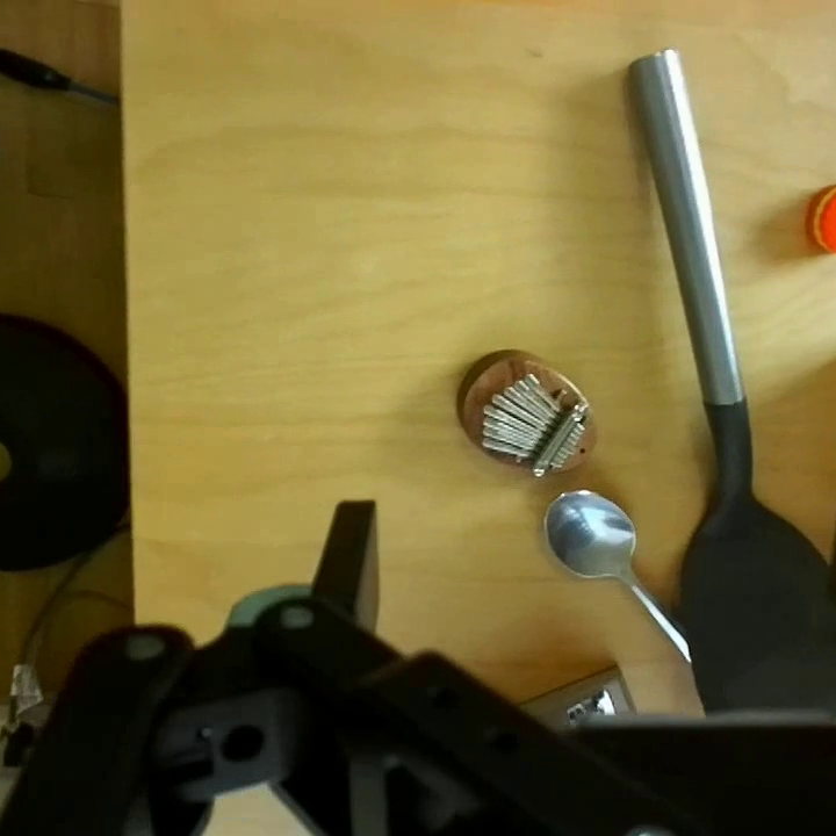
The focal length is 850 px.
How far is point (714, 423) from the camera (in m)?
0.42
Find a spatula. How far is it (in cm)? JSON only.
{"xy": [778, 651], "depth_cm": 46.5}
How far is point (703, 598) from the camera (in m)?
0.46
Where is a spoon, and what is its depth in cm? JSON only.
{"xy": [588, 526], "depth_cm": 42.1}
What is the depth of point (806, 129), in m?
0.39
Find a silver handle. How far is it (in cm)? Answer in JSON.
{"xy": [660, 88], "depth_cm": 37.0}
